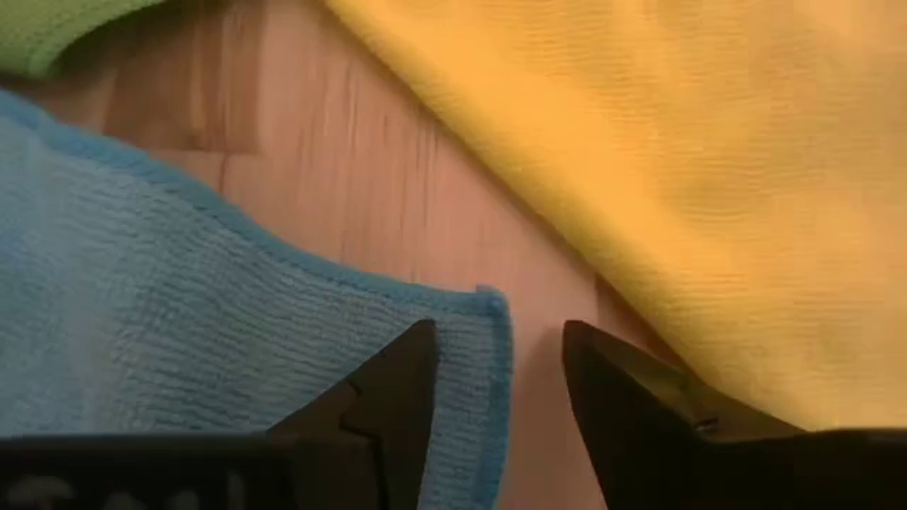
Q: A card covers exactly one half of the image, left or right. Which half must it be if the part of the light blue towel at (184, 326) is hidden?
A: left
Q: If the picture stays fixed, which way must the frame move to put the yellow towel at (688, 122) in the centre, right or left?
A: right
